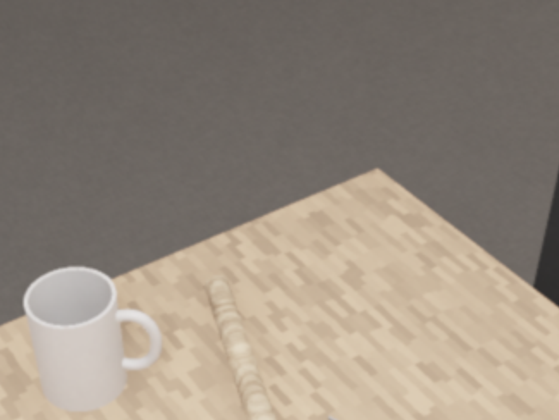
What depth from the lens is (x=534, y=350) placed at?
3.251ft

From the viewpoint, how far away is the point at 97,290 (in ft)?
3.06

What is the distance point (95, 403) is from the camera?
3.041 feet

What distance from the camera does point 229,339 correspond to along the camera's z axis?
0.97m

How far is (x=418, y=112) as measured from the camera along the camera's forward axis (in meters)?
2.54

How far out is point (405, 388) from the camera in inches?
37.47

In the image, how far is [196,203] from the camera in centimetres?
224.9
